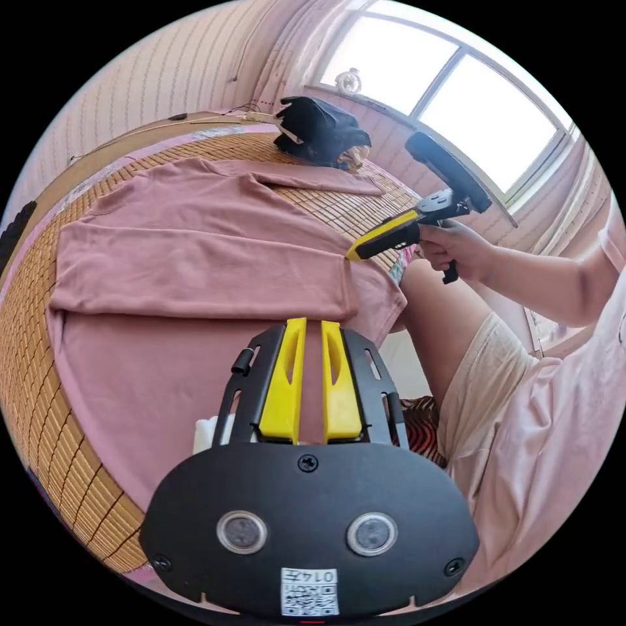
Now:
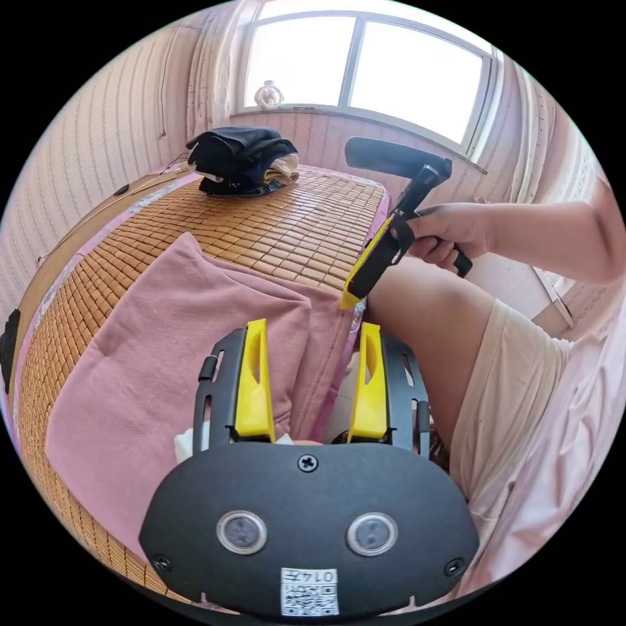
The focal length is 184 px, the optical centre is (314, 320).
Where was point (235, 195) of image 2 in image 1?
[305, 160]
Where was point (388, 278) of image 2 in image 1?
[424, 273]
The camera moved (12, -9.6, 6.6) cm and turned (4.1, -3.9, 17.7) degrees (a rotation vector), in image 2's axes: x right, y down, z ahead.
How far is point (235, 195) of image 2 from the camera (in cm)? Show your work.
In image 1: (305, 160)
Lens distortion: too large to triangulate
Depth by eye ≈ 56.2 cm
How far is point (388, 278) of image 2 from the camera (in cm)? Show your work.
In image 1: (424, 273)
Lens distortion: too large to triangulate
Depth by eye ≈ 35.2 cm
